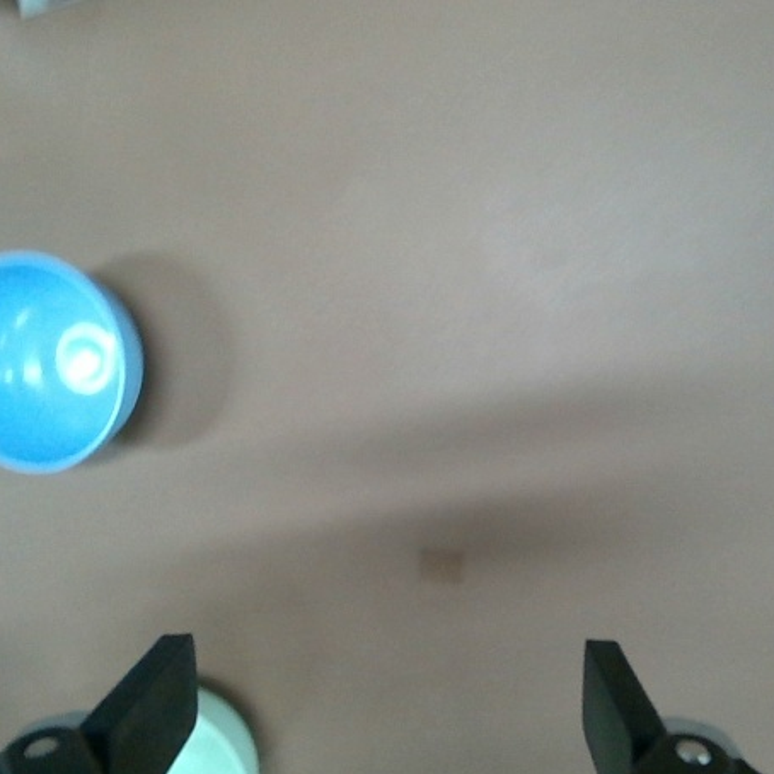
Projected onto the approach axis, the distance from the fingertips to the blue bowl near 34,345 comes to 11.3 inches.
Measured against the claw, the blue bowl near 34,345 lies left.
